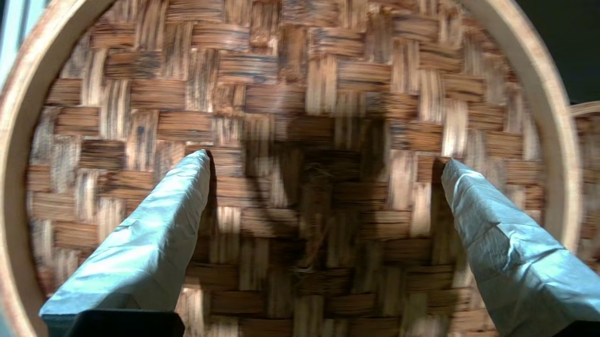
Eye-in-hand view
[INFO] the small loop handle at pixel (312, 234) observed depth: 0.13 metres
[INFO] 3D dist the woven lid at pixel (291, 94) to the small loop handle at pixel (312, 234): 0.06 metres
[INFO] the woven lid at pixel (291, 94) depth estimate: 0.13 metres
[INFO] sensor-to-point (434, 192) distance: 0.13 metres
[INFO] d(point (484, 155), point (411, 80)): 0.05 metres
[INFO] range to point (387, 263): 0.13 metres
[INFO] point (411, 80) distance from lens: 0.13 metres
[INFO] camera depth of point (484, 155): 0.14 metres
